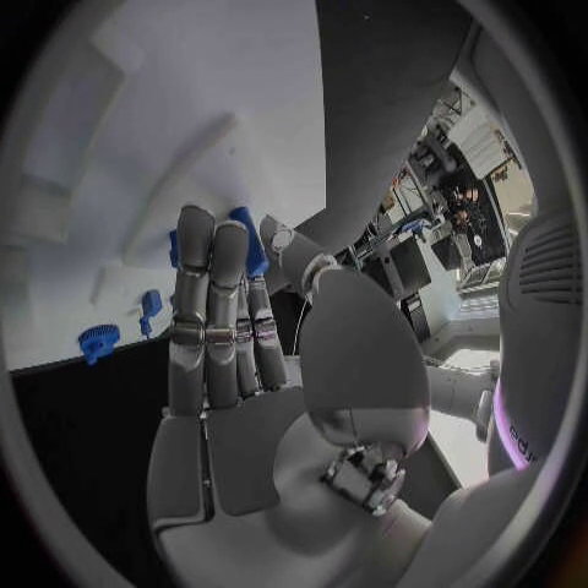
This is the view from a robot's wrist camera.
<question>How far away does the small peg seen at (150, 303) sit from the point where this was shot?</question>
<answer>12.9 centimeters</answer>
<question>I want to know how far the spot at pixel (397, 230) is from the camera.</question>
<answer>94.4 centimeters</answer>
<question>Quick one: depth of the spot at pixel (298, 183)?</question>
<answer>13.2 centimeters</answer>
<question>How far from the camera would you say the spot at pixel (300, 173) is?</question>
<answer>12.2 centimeters</answer>
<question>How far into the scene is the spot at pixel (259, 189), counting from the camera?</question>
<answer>11.5 centimeters</answer>
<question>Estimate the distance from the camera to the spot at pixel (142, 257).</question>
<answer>9.7 centimeters</answer>
